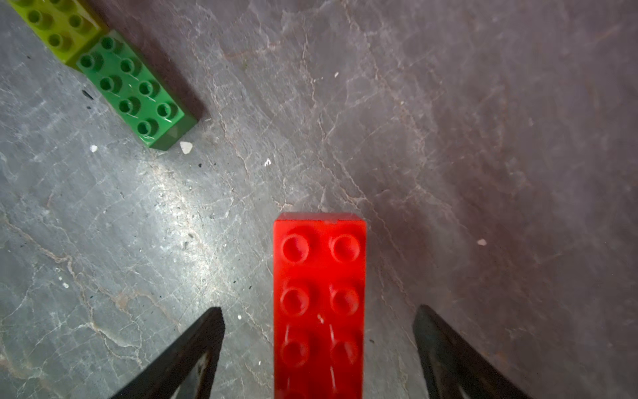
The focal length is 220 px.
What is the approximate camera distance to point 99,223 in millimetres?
162

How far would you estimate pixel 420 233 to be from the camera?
0.18 metres

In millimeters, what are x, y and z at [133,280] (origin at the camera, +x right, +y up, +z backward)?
(-135, -59, -166)

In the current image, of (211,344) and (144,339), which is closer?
(211,344)

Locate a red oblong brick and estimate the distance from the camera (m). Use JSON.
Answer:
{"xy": [319, 293], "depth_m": 0.074}

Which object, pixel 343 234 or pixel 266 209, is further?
pixel 266 209

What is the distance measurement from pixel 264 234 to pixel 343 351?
4.30 inches

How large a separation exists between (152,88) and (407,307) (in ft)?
0.77

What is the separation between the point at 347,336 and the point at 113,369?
0.668 ft

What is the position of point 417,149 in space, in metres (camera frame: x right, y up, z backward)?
(0.079, 0.033, -0.175)

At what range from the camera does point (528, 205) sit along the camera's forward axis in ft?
0.60

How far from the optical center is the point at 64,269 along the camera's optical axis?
0.16 m

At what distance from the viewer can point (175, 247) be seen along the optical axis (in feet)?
0.55

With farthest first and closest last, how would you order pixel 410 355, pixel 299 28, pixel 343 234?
pixel 410 355 → pixel 299 28 → pixel 343 234

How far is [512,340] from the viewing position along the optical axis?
0.19 m

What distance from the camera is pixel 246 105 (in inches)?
6.49

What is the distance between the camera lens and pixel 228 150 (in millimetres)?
166

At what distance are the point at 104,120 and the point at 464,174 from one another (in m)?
0.27
